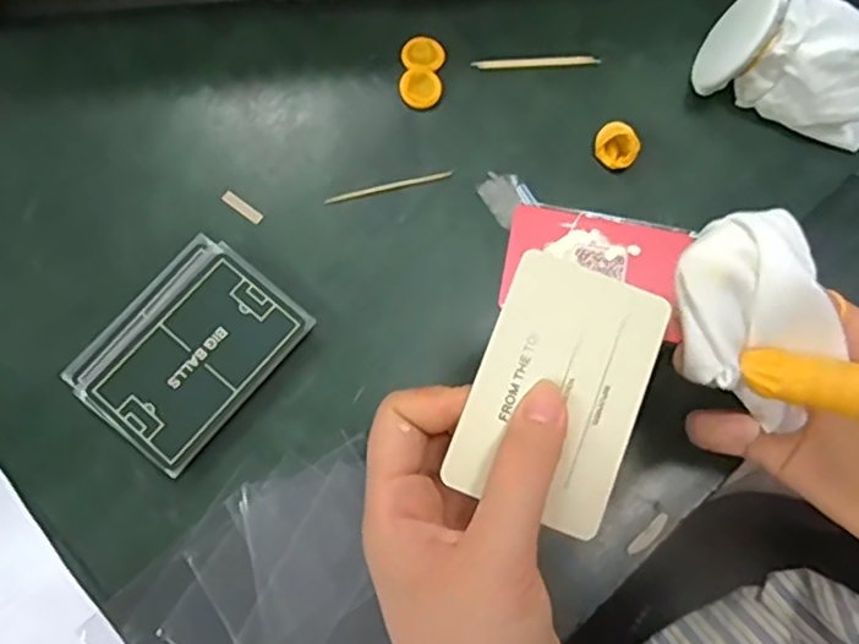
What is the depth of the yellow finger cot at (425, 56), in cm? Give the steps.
Endpoints: (400, 55), (446, 55)
Physical size ~ 2.3 cm
Apparent size = 446 - 400 = 46 px
Focal length ~ 680 px
Distance from the camera = focal length * physical size / apparent size = 680 * 2.3 / 46 = 34.0 cm
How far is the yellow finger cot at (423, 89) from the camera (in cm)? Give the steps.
Endpoints: (398, 89), (442, 89)
Physical size ~ 2.2 cm
Apparent size = 442 - 398 = 44 px
Distance from the camera = focal length * physical size / apparent size = 680 * 2.2 / 44 = 34.0 cm
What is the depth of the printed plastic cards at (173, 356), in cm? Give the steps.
Endpoints: (258, 270), (113, 429)
Physical size ~ 9.5 cm
Apparent size = sqrt((258 - 113)**2 + (429 - 270)**2) = 215 px
Distance from the camera = focal length * physical size / apparent size = 680 * 9.5 / 215 = 30.0 cm
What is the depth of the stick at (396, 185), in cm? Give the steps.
Endpoints: (324, 202), (452, 173)
Physical size ~ 6.4 cm
Apparent size = sqrt((452 - 324)**2 + (202 - 173)**2) = 131 px
Distance from the camera = focal length * physical size / apparent size = 680 * 6.4 / 131 = 33.2 cm
